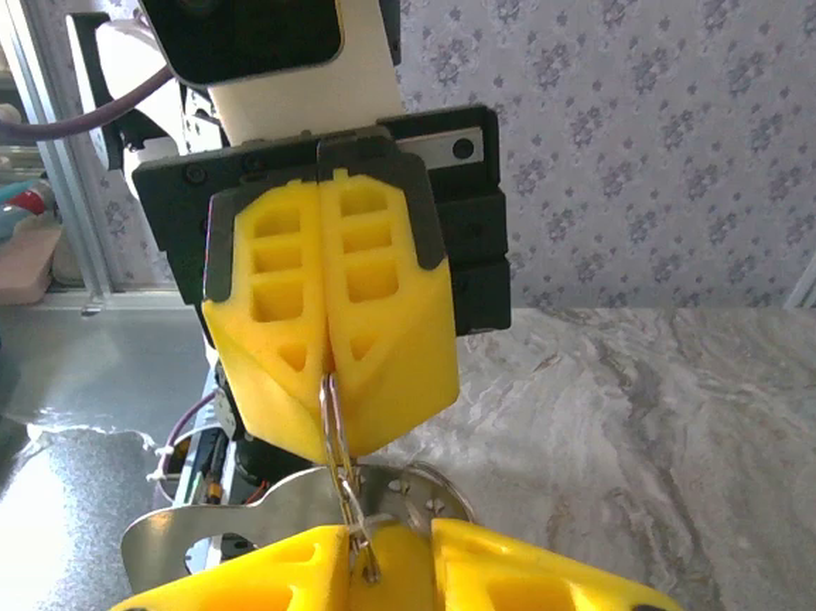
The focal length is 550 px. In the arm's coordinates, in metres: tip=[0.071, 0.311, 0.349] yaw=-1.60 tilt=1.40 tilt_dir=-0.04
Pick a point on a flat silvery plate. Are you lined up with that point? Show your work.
Flat silvery plate: pixel (300, 501)
Spot straight below the gripper: (389, 569)
Gap right in the picture: about -0.020 m
Gap up in the picture: about 0.026 m
Picture right, in the arm's axes = (cos(yaw), sin(yaw)) = (cos(-1.60), sin(-1.60)) = (-0.029, -1.000)
Picture up, in the arm's axes = (-sin(yaw), cos(yaw)) = (1.000, -0.029)
Move = gap right * picture right + gap up * picture up = -0.020 * (-0.029, -1.000) + 0.026 * (1.000, -0.029) = (0.027, 0.019) m
New position = tip + move = (0.071, 0.311) + (0.027, 0.019) = (0.098, 0.330) m
Distance to move = sqrt(0.027^2 + 0.019^2) = 0.033 m
Lined up (within 0.02 m)? 0.033 >= 0.02, so no
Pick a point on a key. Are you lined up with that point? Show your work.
Key: pixel (352, 507)
Spot straight below the gripper: (389, 569)
Gap right in the picture: about -0.007 m
Gap up in the picture: about 0.007 m
Picture right, in the arm's axes = (cos(yaw), sin(yaw)) = (cos(-1.60), sin(-1.60)) = (-0.029, -1.000)
Picture up, in the arm's axes = (-sin(yaw), cos(yaw)) = (1.000, -0.029)
Move = gap right * picture right + gap up * picture up = -0.007 * (-0.029, -1.000) + 0.007 * (1.000, -0.029) = (0.007, 0.007) m
New position = tip + move = (0.071, 0.311) + (0.007, 0.007) = (0.078, 0.318) m
Distance to move = sqrt(0.007^2 + 0.007^2) = 0.010 m
Lined up (within 0.02 m)? 0.010 < 0.02, so yes
